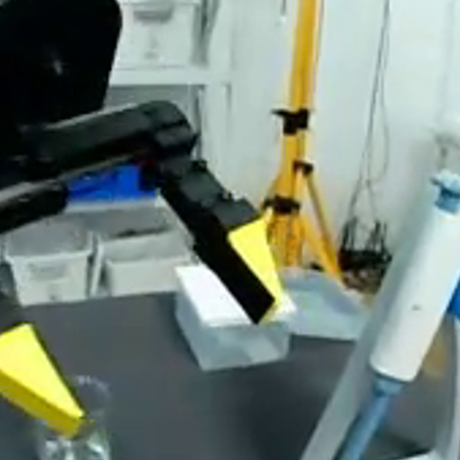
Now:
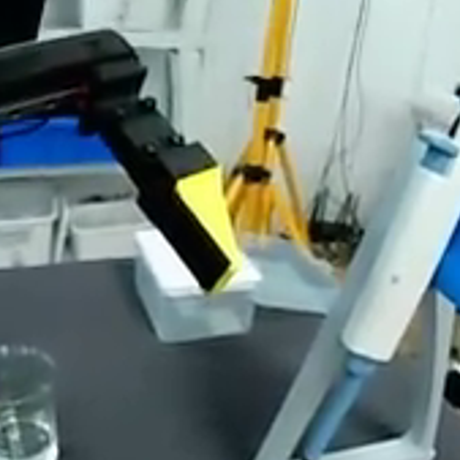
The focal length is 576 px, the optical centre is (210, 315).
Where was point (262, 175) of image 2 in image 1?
[292, 206]
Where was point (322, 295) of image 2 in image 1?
[352, 322]
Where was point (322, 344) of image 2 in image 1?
[353, 368]
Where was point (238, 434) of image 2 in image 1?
[277, 452]
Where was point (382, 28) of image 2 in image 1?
[403, 56]
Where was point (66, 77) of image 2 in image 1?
[130, 143]
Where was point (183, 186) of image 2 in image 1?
[235, 236]
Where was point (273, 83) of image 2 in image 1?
[299, 115]
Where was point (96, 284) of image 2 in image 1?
[141, 317]
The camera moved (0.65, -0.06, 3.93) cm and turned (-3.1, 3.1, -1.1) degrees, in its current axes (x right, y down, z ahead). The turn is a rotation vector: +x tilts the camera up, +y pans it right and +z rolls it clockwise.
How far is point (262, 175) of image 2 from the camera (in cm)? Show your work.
Same point in image 1: (292, 206)
Lens distortion: small
Corrected for the turn = (292, 206) rotated by (3.1, -3.1, 1.1) degrees = (264, 175)
Shift in x = 264 - 262 = 2 px, too small to triangulate
Depth ≈ 181.4 cm
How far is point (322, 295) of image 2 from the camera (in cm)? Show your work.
Same point in image 1: (352, 322)
Lens distortion: small
Corrected for the turn = (352, 322) rotated by (3.1, -3.1, 1.1) degrees = (320, 293)
Shift in x = 320 - 322 = -2 px, too small to triangulate
Depth ≈ 63.4 cm
